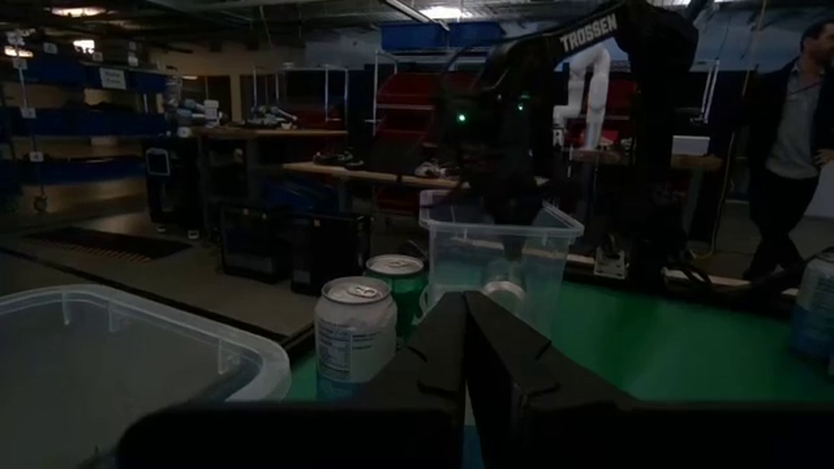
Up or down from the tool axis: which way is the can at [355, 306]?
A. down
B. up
A
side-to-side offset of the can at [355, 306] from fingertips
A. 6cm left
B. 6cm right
A
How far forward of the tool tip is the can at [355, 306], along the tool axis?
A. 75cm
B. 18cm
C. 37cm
B
